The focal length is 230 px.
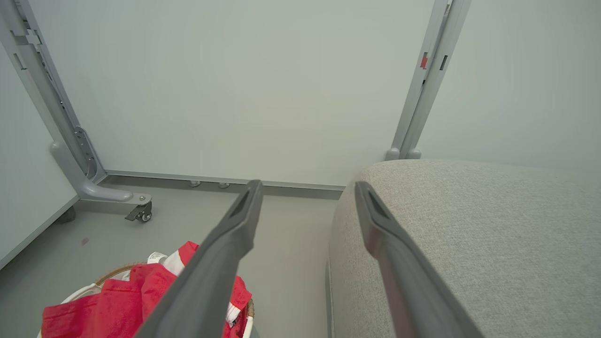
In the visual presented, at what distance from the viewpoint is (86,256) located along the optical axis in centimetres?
60.0

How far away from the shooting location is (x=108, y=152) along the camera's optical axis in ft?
2.44

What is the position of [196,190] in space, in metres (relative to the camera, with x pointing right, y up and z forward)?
(-0.381, -0.085, 0.847)

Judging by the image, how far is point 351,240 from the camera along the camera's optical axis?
1.161 feet

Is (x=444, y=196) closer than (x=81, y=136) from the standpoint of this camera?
Yes

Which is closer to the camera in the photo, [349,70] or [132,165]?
[349,70]

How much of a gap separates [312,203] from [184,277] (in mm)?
770

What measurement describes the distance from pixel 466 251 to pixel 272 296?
442 mm

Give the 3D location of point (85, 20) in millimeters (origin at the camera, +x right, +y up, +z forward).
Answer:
(-530, 364, 535)

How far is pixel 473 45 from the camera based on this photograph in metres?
0.55

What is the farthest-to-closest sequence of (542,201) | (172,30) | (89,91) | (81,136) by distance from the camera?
(81,136), (89,91), (172,30), (542,201)

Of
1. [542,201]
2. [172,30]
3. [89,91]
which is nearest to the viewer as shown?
[542,201]

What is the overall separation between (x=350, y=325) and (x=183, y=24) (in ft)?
2.27

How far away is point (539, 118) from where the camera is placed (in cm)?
63.8

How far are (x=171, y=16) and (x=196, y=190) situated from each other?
1.807 ft

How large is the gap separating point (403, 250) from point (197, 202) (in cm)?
82.8

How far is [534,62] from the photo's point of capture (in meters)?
0.56

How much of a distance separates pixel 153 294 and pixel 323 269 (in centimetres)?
39.9

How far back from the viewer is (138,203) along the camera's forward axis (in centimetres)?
67.5

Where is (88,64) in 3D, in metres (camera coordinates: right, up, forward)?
(-0.569, 0.278, 0.594)

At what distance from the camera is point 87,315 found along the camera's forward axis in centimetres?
33.2

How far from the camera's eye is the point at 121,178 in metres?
0.88

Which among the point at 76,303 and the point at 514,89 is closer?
the point at 76,303
